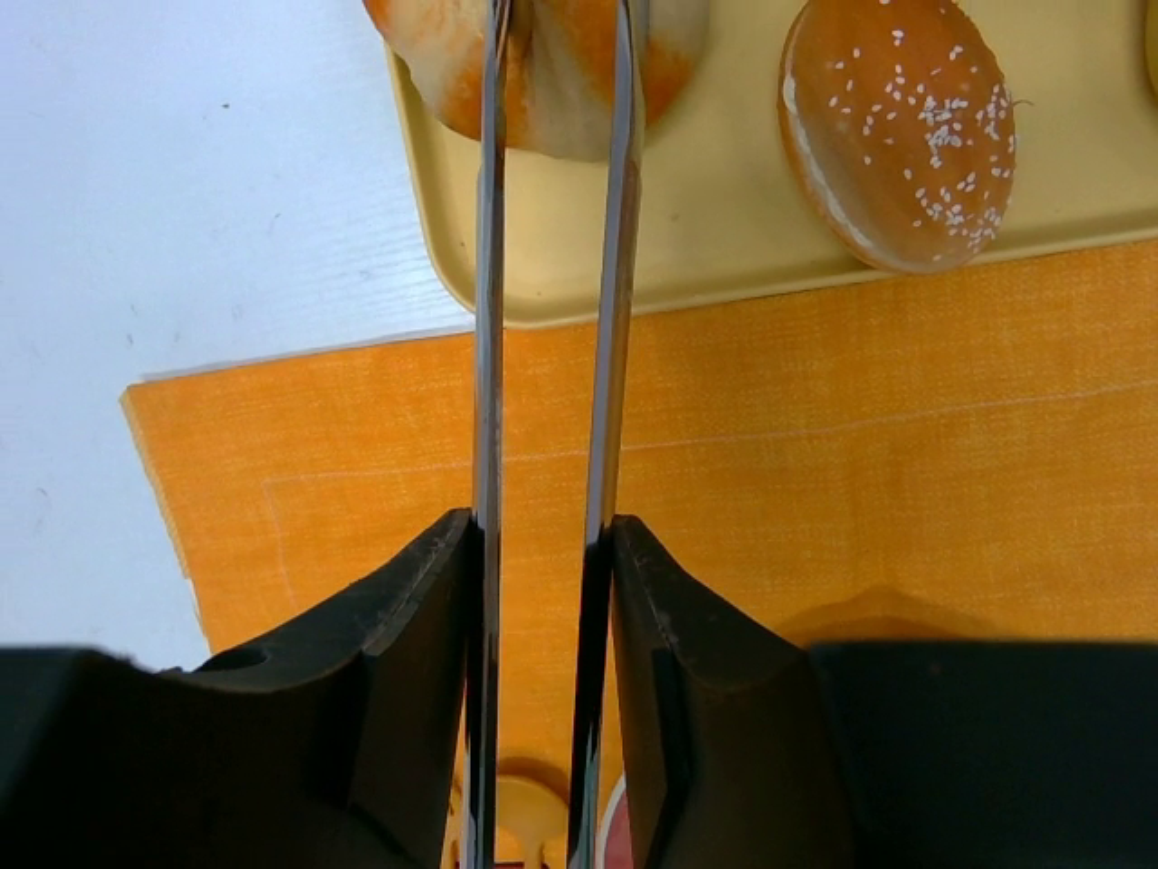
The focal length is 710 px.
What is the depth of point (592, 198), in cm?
23.3
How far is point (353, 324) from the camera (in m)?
0.261
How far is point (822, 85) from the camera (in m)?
0.181
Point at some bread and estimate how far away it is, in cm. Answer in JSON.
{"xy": [561, 62], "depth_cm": 17.7}
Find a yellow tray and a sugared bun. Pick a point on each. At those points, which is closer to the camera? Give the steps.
Yellow tray: pixel (730, 230), depth: about 22.7 cm
Sugared bun: pixel (898, 134), depth: about 17.2 cm
Comparison: 17.2 < 22.7
Closer to the camera: sugared bun
